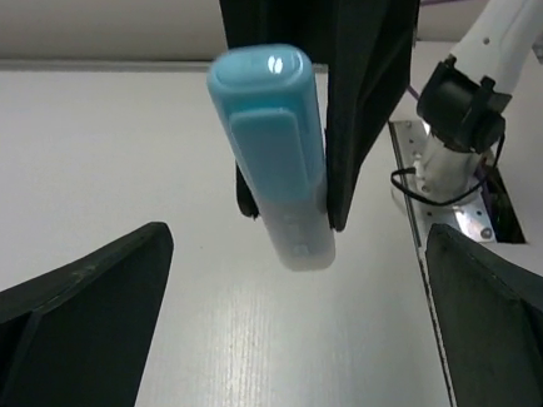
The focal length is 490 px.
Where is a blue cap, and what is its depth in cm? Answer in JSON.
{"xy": [263, 90], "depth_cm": 10.2}
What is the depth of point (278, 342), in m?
0.465
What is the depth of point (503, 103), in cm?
48.0
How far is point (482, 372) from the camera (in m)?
0.100
